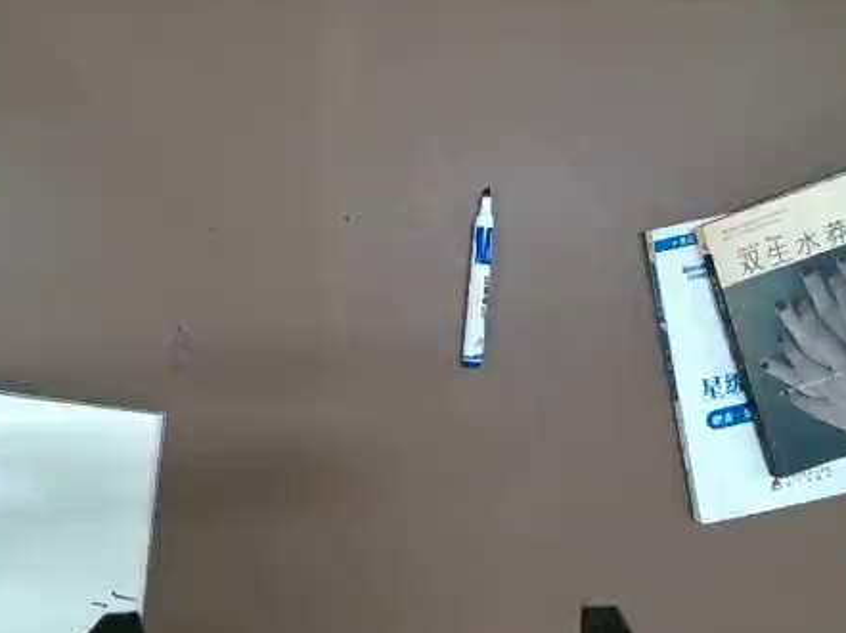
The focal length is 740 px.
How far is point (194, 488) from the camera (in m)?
0.585
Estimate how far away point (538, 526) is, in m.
0.597
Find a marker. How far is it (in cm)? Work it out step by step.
Position in the image: (481, 234)
Edges: (472, 366), (486, 187)
Apparent span = sqrt((486 - 472)^2 + (366 - 187)^2) = 180 px
Actual span ≈ 13.8 cm
Depth = focal length * actual span / apparent span = 740 * 13.8 / 180 = 56.7 cm
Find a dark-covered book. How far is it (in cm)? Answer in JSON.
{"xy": [839, 316], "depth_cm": 56.3}
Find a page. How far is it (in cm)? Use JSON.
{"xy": [56, 513], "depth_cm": 57.4}
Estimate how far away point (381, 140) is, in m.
0.564
